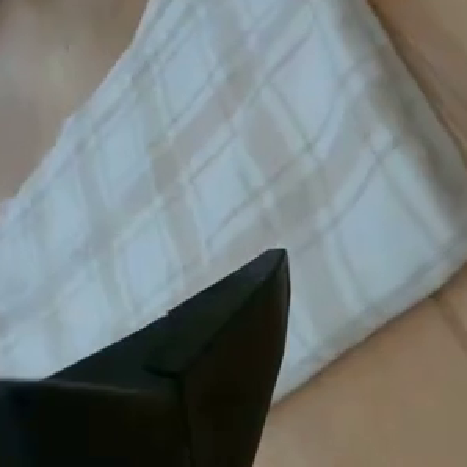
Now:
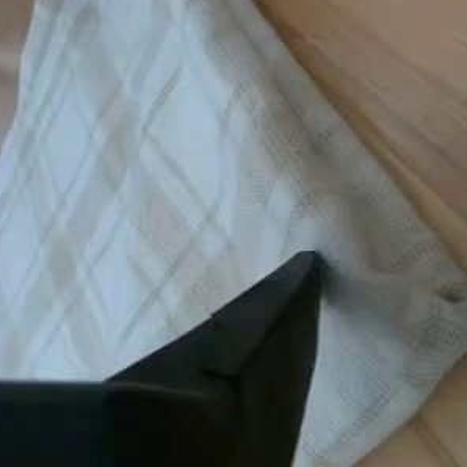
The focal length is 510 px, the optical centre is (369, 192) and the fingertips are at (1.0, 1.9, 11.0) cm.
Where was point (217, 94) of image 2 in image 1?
[339, 62]
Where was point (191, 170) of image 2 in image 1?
[301, 111]
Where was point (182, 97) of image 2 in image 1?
[306, 59]
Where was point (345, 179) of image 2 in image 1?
[423, 133]
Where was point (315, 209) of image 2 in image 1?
[403, 148]
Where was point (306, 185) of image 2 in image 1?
[398, 132]
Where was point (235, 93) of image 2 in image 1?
[356, 63]
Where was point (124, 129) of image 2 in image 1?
[244, 74]
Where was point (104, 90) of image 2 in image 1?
[228, 40]
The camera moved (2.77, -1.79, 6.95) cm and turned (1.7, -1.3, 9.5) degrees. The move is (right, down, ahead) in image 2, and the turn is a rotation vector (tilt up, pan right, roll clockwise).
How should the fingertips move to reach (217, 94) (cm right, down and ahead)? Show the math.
Match in image 1: (339, 62)
Lens distortion: small
Without the rotation = (339, 62) rotated by (-1.7, 1.3, -9.5) degrees = (331, 84)
Shift in x = 331 − 217 = 114 px
Pixels from centre = 331 − 369 = -38 px
Depth = (focal length × move right − pixels from centre × move ahead) ÷ shift = (510 × 2.77 − (-38) × 6.95) ÷ 114 = (1412.7 − (-264.1)) ÷ 114 = 1676.8 ÷ 114 = 14.7 cm
Right of the camera = (x − centre x) × depth ÷ focal length = (217 − 369) × 14.7 ÷ 510 = -4.4 cm
Down from the camera = (y − centre y) × depth ÷ focal length = (94 − 192) × 14.7 ÷ 510 = -2.8 cm
Offset = (right, down, depth) − fingertips = (-4.4, -2.8, 14.7) − (1.0, 1.9, 11.0) = (-5.4, -4.7, 3.7) cm
Would the fingertips close on that exact spot? no
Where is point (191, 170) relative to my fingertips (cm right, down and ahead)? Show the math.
Match in image 1: (301, 111)
Lens distortion: small
Without the rotation = (301, 111) rotated by (-1.7, 1.3, -9.5) degrees = (302, 138)
Shift in x = 302 − 191 = 111 px
Pixels from centre = 302 − 369 = -67 px
Depth = (focal length × move right − pixels from centre × move ahead) ÷ shift = (510 × 2.77 − (-67) × 6.95) ÷ 111 = (1412.7 − (-465.65)) ÷ 111 = 1878.35 ÷ 111 = 16.9 cm
Right of the camera = (x − centre x) × depth ÷ focal length = (191 − 369) × 16.9 ÷ 510 = -5.9 cm
Down from the camera = (y − centre y) × depth ÷ focal length = (170 − 192) × 16.9 ÷ 510 = -0.7 cm
Offset = (right, down, depth) − fingertips = (-5.9, -0.7, 16.9) − (1.0, 1.9, 11.0) = (-6.9, -2.6, 5.9) cm
Would the fingertips close on that exact spot? no
